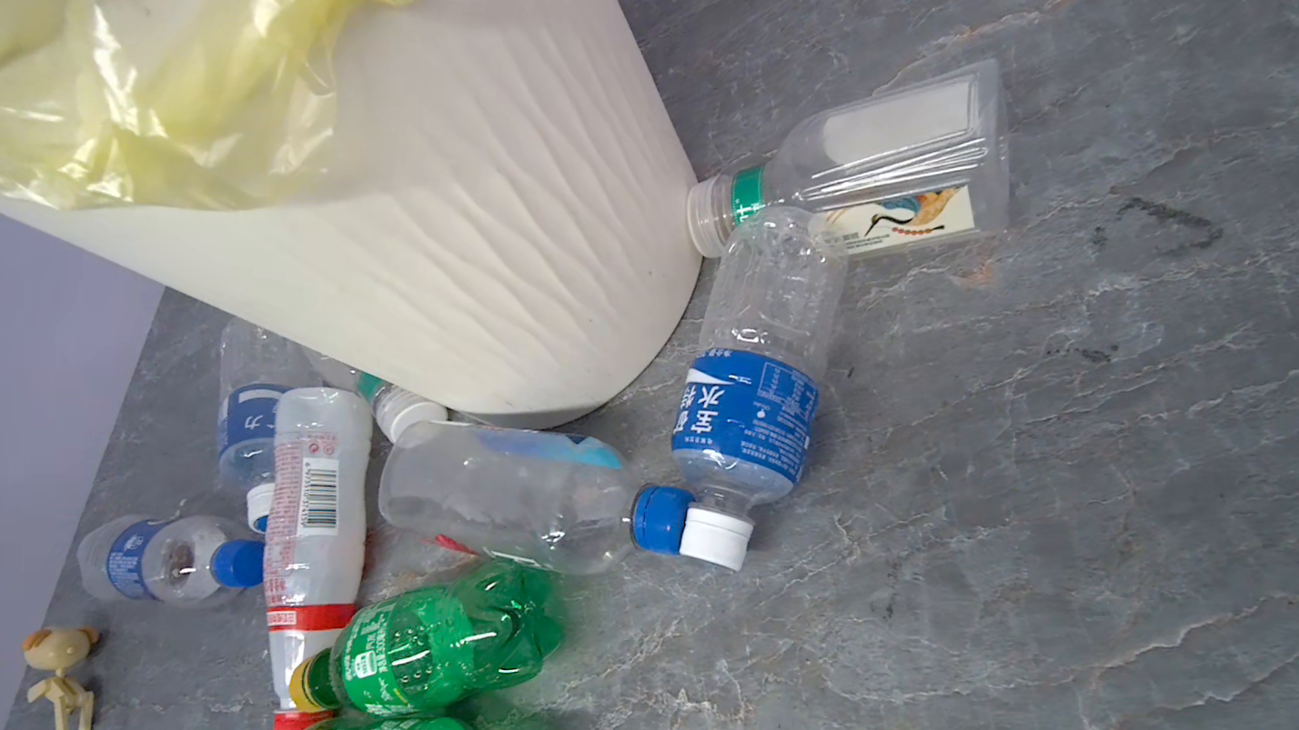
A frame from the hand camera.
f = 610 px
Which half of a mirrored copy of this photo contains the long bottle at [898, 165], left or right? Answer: Left
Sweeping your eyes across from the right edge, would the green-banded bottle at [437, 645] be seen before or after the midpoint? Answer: After
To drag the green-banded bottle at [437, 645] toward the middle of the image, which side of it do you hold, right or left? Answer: Right
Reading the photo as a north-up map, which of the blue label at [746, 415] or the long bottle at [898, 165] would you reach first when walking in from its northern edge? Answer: The long bottle
